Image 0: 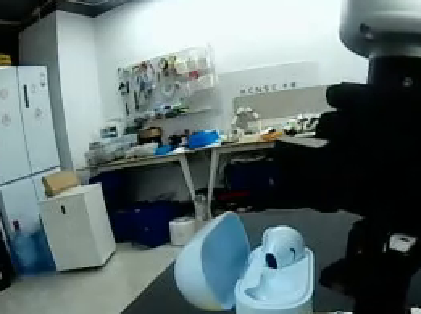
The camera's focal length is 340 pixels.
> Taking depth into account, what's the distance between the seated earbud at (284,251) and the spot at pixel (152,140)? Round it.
11 feet
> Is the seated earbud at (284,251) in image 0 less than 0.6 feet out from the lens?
yes
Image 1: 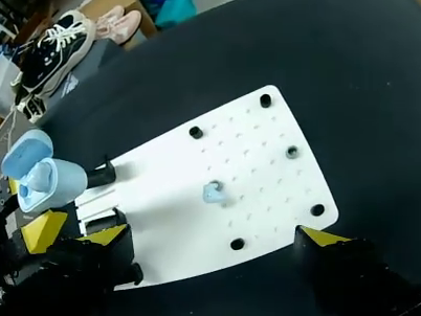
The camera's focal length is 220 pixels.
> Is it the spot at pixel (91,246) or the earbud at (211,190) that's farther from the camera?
the earbud at (211,190)
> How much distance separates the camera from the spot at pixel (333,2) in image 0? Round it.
Looks like 9 feet.
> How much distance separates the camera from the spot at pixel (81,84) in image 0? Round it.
12 feet.
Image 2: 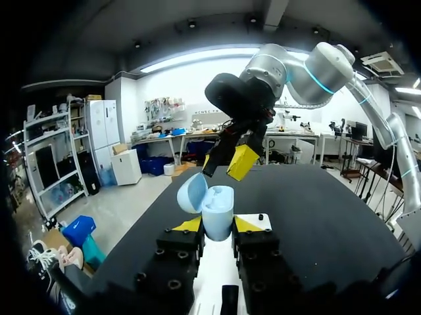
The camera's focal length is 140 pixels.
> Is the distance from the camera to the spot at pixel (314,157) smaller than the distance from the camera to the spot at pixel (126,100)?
yes
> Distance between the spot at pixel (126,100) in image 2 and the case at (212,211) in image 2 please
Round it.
Looks like 13 feet.
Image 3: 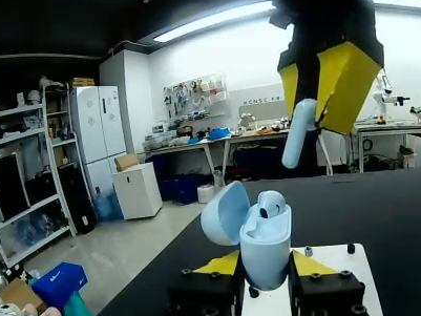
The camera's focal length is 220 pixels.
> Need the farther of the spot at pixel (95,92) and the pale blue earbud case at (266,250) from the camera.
the spot at pixel (95,92)
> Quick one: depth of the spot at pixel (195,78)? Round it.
Looks like 11 feet.
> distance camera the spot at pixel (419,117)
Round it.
Depth: 5 feet.
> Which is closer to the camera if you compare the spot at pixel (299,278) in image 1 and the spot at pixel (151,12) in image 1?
It's the spot at pixel (299,278) in image 1.
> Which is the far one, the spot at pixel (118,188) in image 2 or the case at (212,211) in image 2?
the spot at pixel (118,188) in image 2
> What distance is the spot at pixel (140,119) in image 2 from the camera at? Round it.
10 feet from the camera.
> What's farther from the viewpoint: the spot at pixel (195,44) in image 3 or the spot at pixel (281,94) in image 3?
Probably the spot at pixel (195,44) in image 3.
